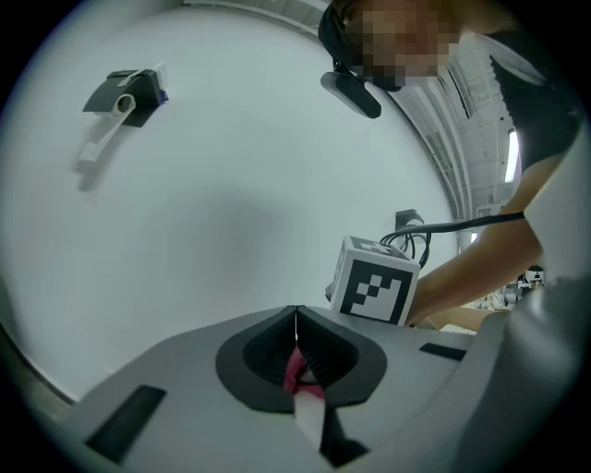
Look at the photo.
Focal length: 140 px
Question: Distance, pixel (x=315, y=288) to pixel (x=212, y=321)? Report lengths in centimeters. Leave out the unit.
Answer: 25.4

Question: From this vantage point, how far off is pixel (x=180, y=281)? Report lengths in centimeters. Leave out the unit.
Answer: 22.2

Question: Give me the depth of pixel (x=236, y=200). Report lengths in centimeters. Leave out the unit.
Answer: 28.2

